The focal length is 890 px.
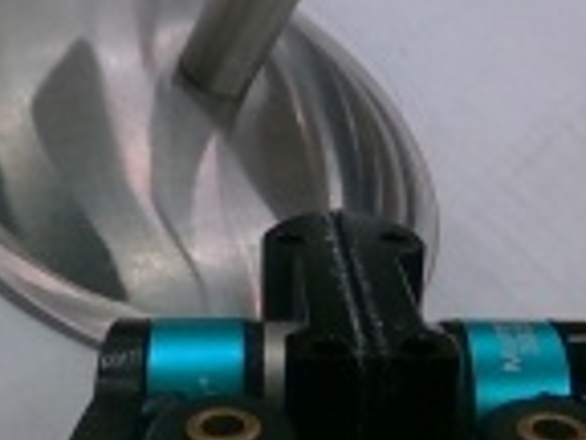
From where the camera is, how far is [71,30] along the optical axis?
22.5 centimetres

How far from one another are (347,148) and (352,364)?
18.2cm

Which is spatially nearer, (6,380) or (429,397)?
(429,397)

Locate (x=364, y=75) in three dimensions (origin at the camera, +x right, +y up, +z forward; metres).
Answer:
(0.022, 0.044, 0.277)

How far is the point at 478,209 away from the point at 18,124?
136mm

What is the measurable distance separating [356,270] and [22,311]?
11.1 cm

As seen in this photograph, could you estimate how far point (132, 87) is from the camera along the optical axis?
0.219m

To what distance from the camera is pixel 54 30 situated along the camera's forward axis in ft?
0.730

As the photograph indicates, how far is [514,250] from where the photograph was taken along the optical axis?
0.855 ft

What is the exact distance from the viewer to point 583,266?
0.892 ft

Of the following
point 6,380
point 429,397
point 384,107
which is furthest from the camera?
point 384,107

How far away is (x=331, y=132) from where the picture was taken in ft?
0.805

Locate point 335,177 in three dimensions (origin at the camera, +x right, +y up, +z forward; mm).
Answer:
(11, 11, 235)

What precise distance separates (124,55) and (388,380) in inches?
6.92

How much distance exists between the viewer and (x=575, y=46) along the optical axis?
0.366 meters

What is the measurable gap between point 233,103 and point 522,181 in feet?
0.367

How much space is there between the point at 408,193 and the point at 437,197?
1.5 centimetres

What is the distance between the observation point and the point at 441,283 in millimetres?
237

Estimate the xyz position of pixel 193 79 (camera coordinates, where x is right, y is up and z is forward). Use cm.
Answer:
(-2.4, 3.3, 21.2)

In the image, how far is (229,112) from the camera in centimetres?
21.8

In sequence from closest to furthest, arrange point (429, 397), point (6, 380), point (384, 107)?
point (429, 397)
point (6, 380)
point (384, 107)
